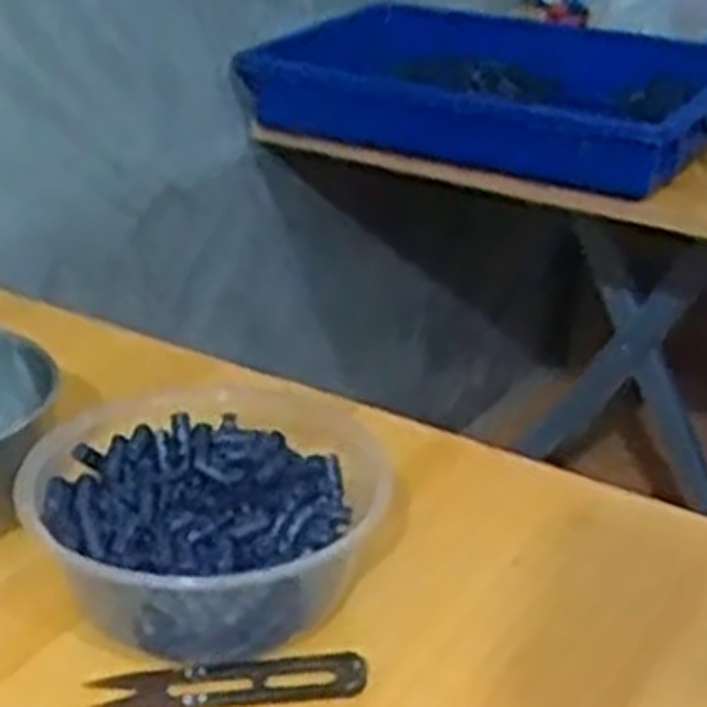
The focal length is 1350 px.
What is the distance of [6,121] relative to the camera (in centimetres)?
81.4

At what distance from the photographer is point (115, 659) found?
0.492 metres

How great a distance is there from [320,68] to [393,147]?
72mm

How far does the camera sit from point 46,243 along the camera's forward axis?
0.853 m

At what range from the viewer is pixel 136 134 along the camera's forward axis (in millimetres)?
919

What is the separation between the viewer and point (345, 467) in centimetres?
53.9

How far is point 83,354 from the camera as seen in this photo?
68.9 cm

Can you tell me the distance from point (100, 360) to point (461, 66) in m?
0.363

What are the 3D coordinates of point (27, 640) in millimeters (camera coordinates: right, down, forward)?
(-125, 110, 511)

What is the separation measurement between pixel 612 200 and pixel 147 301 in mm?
341

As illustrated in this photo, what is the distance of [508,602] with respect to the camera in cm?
52.3

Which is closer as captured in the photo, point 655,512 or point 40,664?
point 40,664

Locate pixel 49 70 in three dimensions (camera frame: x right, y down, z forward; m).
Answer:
(-0.187, -0.173, 0.834)

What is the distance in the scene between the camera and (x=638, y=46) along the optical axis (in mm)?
916

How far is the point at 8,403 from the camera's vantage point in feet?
2.025

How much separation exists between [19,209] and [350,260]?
0.356 m

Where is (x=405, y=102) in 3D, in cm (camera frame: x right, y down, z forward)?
(3.3, -15.9, 86.5)

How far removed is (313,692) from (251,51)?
55.1cm
